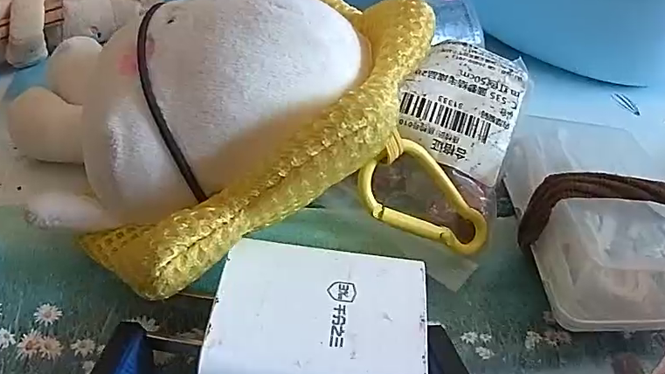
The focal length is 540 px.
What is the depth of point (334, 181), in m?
0.123
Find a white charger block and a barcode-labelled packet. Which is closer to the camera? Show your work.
White charger block: at (318, 337), depth ≈ 10.3 cm
Barcode-labelled packet: at (467, 110), depth ≈ 15.8 cm
Compare the depths: 10.3 < 15.8
Closer to the camera: white charger block
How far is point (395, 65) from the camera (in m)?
0.128
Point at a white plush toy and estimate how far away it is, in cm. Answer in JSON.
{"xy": [213, 84], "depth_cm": 11.9}
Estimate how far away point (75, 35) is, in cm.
21.4
